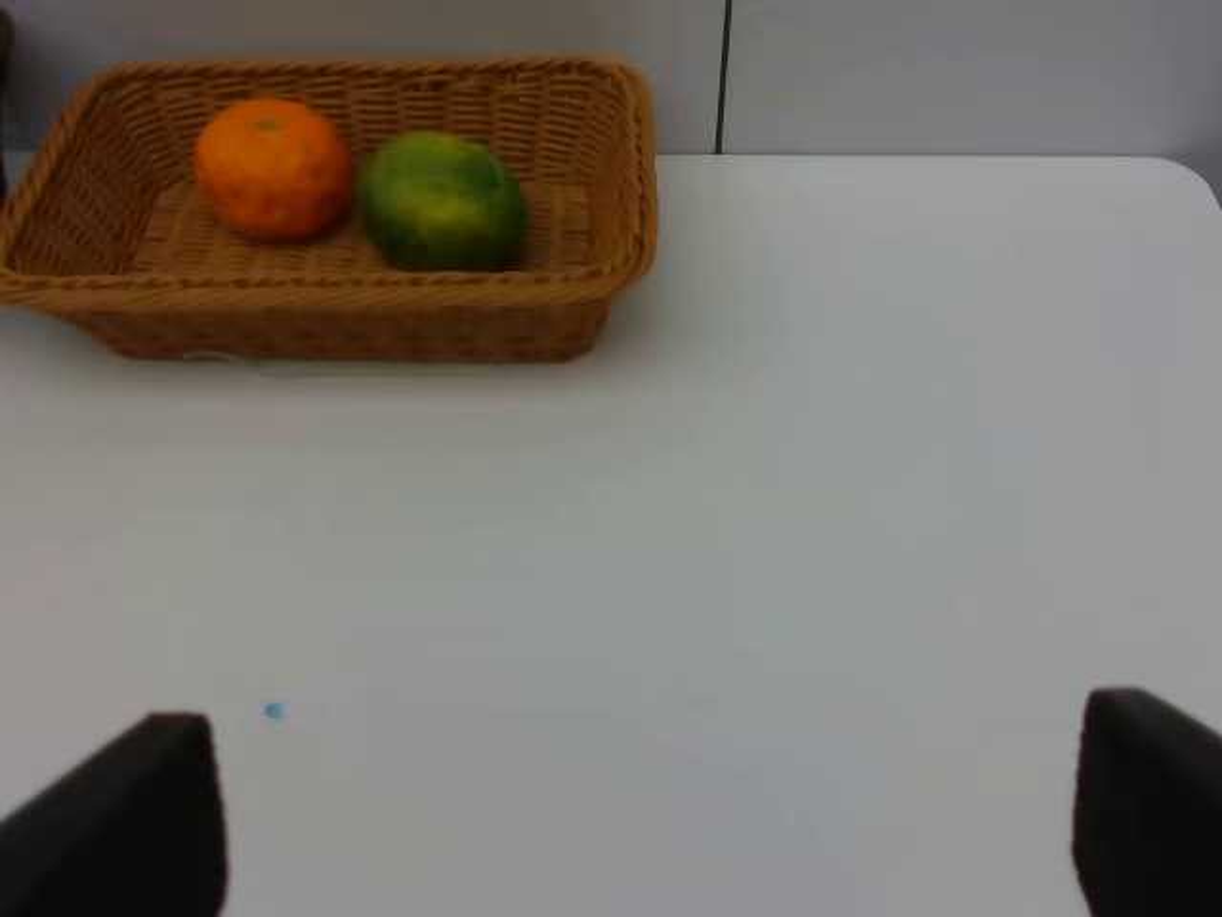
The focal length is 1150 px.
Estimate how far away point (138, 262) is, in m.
0.582
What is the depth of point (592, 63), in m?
0.597
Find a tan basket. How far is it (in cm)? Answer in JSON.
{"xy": [117, 249], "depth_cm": 57.4}
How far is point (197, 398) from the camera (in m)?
0.535
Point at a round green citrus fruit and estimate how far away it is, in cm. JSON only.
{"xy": [440, 199], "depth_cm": 52.6}
